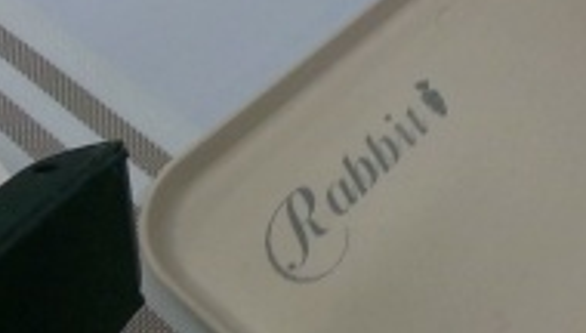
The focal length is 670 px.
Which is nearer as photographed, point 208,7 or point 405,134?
point 405,134

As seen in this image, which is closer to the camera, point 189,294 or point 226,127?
point 189,294

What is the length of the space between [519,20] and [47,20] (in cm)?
21.4

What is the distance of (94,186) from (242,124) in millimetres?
184

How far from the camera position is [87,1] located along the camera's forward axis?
0.324 metres

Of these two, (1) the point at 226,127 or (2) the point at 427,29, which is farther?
(2) the point at 427,29

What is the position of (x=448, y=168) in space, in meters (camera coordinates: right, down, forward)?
(0.060, 0.001, 0.252)

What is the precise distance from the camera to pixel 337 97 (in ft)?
0.902

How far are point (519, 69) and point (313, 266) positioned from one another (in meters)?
0.126

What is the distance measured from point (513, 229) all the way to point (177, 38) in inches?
6.63

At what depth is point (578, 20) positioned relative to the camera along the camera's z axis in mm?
292

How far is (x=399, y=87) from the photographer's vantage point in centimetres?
27.6

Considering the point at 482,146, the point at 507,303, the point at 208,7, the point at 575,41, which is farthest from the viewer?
the point at 208,7

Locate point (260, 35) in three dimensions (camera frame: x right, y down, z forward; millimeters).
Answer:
(-14, -59, 304)

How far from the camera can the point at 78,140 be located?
0.911ft

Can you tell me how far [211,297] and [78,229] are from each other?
0.155 meters

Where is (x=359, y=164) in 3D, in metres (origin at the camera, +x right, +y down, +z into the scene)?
(0.026, -0.001, 0.256)

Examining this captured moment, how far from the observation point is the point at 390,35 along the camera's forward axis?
0.293 metres

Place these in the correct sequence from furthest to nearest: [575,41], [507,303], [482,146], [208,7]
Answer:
[208,7]
[575,41]
[482,146]
[507,303]

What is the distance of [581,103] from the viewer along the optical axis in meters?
0.264

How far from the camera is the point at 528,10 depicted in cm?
29.7

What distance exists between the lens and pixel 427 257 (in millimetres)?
232

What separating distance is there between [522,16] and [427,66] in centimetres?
5.7
